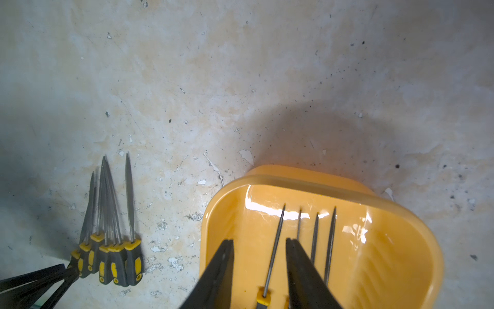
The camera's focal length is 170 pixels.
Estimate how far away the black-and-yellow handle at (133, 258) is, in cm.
23.7
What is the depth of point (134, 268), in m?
0.24
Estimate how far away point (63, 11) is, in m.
0.19
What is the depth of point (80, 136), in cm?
22.6
